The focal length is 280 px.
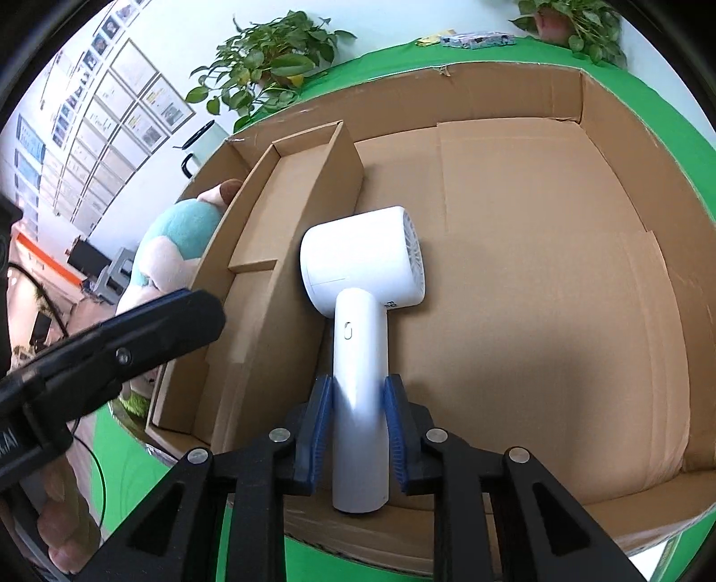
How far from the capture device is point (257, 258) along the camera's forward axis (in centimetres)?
18.8

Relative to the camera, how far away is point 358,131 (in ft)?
1.001

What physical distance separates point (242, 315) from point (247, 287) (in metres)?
0.023

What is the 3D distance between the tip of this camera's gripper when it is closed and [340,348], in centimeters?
2.1

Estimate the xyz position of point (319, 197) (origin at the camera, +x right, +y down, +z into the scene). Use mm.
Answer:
(-29, -80, 187)

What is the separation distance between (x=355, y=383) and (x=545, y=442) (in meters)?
0.113

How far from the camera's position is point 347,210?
0.750 feet

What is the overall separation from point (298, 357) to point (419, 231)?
0.436 ft

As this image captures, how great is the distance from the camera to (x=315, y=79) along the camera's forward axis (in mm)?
718

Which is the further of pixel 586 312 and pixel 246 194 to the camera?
pixel 246 194

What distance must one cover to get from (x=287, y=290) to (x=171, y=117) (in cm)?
167.1

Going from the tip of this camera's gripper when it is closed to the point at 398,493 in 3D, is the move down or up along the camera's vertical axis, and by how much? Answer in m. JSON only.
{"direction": "down", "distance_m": 0.064}

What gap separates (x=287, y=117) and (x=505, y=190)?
29.3 centimetres

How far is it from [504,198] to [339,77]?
0.775 m

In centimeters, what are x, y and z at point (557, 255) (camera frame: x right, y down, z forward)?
(14.0, -3.7, 15.5)

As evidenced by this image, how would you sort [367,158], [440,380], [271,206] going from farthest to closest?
[367,158] > [271,206] > [440,380]

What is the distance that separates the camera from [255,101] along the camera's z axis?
0.691 metres

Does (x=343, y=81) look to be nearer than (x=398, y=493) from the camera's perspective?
No

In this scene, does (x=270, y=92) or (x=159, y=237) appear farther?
(x=270, y=92)

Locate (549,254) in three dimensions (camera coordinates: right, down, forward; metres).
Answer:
(0.134, -0.038, 0.158)

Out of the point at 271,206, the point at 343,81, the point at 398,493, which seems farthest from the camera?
the point at 343,81

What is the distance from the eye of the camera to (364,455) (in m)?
0.112

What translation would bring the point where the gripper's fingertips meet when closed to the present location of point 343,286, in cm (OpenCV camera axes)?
(-1.0, -4.8, 1.9)

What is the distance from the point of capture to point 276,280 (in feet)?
0.487

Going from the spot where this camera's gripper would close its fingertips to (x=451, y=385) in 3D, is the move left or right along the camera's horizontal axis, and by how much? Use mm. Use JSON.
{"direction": "right", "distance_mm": 53}

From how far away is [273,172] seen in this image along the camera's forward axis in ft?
0.795

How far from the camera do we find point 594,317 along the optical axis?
0.129 meters
